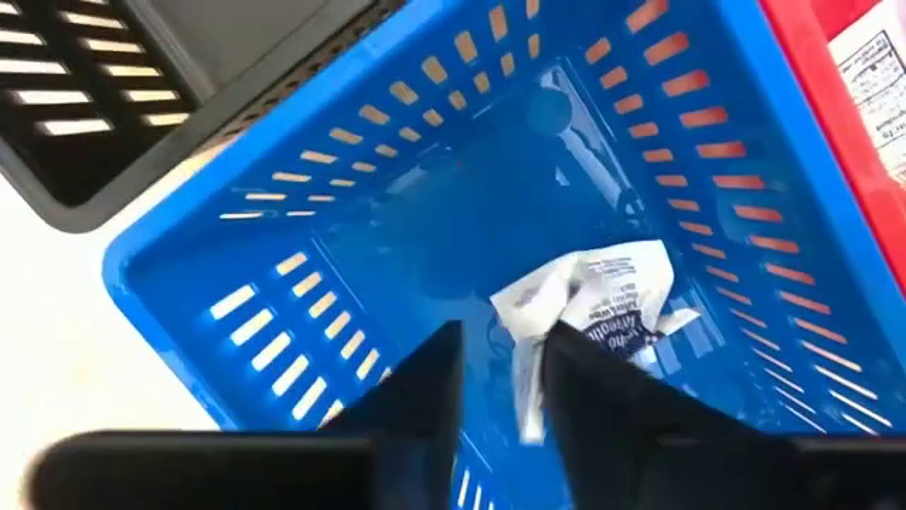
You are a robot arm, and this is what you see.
Question: Which is positioned farther from the gripper's fingertips, the blue bin @ (354, 242) or the black bin @ (85, 98)?
Answer: The black bin.

Question: The blue bin @ (354, 242) is the target. Which way does the crumpled white packet @ (602, 296) have to move in the image to reach it, right or left?
Answer: Left.

Question: In the direction the gripper is pointing, would moving 3.6 centimetres leave the fingertips short of the crumpled white packet @ (602, 296)? Write 1 for yes and 0 for no.
Answer: 0

Question: Within the camera frame, is the black bin @ (85, 98) situated up or down from the crumpled white packet @ (602, 296)?
Answer: Up.

